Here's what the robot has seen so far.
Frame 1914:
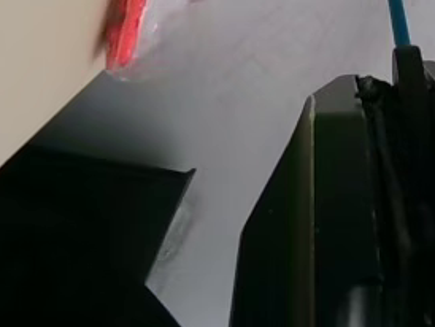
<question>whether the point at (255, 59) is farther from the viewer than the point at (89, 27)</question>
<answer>Yes.</answer>
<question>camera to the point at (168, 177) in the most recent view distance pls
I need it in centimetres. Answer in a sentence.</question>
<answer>The estimated depth of the point at (168, 177) in the most recent view from the camera is 84.8 cm.</answer>
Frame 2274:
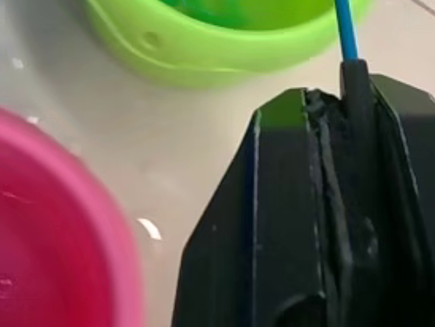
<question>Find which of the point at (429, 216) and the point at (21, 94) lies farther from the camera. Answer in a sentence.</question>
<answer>As for the point at (429, 216) and the point at (21, 94), the farther away is the point at (21, 94).</answer>
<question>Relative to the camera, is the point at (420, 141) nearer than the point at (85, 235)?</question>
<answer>Yes.</answer>
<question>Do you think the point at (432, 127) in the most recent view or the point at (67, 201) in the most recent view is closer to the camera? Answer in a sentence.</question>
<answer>Checking the point at (432, 127) in the most recent view against the point at (67, 201) in the most recent view, the one with less depth is the point at (432, 127) in the most recent view.</answer>
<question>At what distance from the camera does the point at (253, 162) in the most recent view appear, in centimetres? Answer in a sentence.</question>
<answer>Measured from the camera, the point at (253, 162) in the most recent view is 6.9 cm away.</answer>
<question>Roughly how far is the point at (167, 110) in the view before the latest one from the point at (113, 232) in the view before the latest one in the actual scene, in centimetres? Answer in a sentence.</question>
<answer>distance from the point at (167, 110) in the view before the latest one to the point at (113, 232) in the view before the latest one is roughly 16.4 cm</answer>
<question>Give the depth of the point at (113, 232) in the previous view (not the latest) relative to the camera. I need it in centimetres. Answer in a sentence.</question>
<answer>Along the camera's viewing axis, the point at (113, 232) in the previous view (not the latest) is 80.8 cm out.</answer>
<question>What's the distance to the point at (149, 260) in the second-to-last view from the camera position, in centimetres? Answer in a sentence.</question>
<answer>Measured from the camera, the point at (149, 260) in the second-to-last view is 81.4 cm away.</answer>
